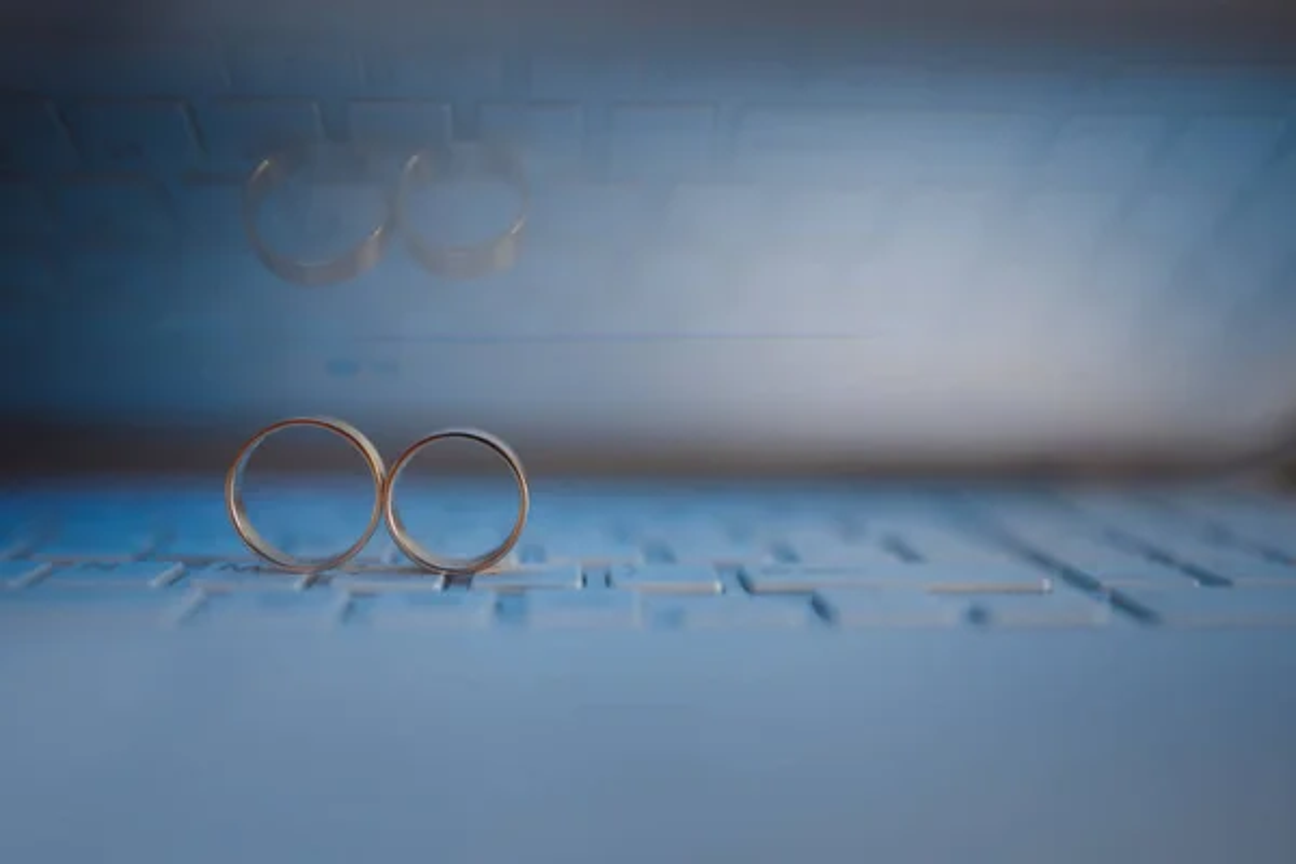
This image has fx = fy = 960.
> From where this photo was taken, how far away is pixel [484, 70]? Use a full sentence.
In this image, the depth of pixel [484, 70] is roughly 0.152m.
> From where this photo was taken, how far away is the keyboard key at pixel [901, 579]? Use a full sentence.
In this image, the depth of the keyboard key at pixel [901, 579] is roughly 0.128m.
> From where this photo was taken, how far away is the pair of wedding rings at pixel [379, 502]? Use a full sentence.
In this image, the depth of the pair of wedding rings at pixel [379, 502] is roughly 0.127m.
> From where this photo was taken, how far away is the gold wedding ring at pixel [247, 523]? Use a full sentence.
In this image, the depth of the gold wedding ring at pixel [247, 523] is roughly 0.131m.
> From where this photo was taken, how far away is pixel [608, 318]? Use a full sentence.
In this image, the depth of pixel [608, 318] is roughly 0.174m.
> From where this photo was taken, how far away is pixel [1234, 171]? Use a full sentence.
In this image, the depth of pixel [1234, 171] is roughly 0.163m.
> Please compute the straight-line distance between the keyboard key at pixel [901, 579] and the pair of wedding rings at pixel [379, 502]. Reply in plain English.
Straight-line distance, the keyboard key at pixel [901, 579] to the pair of wedding rings at pixel [379, 502]: 0.070m.
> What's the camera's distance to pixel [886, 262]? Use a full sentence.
The distance from the camera to pixel [886, 262] is 0.170m.
